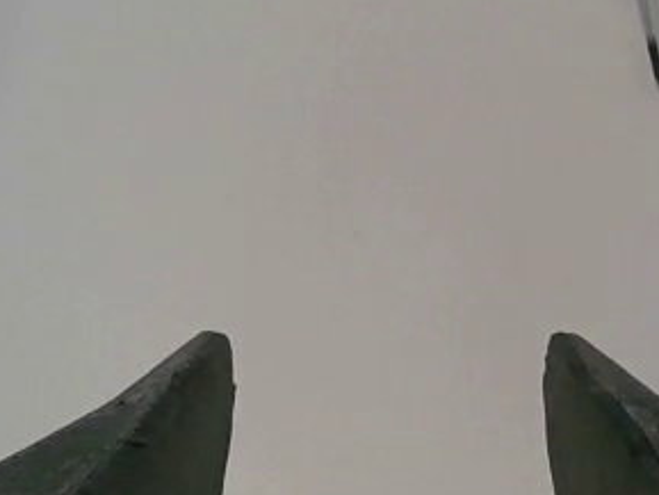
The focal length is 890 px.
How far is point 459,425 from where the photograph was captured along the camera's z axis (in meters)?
0.276

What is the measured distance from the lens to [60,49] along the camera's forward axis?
0.323m

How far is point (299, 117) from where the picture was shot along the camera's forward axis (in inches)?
11.57

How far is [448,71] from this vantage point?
27.8 centimetres

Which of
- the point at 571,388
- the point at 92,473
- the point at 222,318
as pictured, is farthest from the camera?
the point at 222,318

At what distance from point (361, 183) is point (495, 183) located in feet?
0.142

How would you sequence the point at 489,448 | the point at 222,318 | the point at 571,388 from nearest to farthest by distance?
the point at 571,388 → the point at 489,448 → the point at 222,318

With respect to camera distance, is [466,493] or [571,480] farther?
[466,493]

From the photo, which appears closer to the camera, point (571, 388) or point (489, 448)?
point (571, 388)

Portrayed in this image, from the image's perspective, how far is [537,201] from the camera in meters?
0.269

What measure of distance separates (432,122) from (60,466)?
0.677 feet

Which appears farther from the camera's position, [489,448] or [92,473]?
[489,448]

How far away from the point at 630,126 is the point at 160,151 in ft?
0.510

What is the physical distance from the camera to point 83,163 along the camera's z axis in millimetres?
319

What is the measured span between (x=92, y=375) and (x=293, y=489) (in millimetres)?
82

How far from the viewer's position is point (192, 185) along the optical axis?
1.002 feet

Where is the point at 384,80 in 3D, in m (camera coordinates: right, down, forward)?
(0.018, -0.053, 0.285)

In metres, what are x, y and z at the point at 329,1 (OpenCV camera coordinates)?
(0.000, -0.080, 0.291)

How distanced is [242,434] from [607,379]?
200 millimetres

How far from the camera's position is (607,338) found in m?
0.262

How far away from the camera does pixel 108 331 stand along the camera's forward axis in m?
0.315

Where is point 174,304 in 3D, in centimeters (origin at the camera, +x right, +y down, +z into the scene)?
(-5.2, 1.9, 30.7)

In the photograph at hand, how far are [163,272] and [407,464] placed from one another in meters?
0.104
